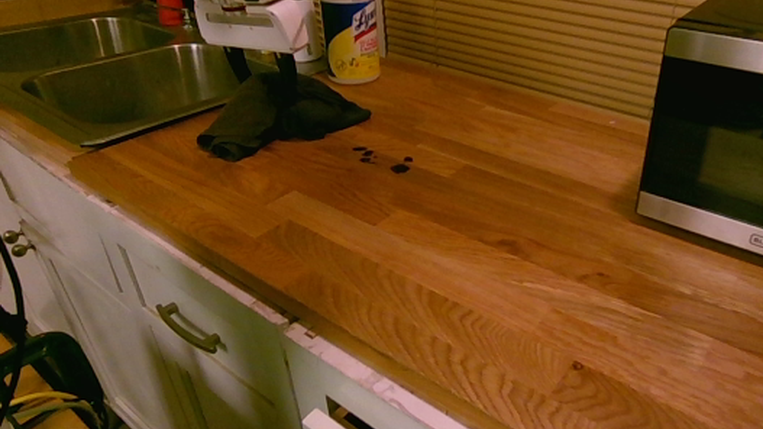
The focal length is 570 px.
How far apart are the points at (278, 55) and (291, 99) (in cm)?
7.7
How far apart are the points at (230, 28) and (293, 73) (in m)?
0.112
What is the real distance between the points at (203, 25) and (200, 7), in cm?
2.9
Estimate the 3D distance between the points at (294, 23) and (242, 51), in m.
0.149
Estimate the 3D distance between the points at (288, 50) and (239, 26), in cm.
9.5
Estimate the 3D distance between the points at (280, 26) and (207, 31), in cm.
16.9
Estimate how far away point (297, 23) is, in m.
0.841
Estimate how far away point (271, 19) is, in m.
0.831
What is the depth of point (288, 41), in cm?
83.6
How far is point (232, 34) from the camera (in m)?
0.888
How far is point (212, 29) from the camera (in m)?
0.905
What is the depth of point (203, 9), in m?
0.888
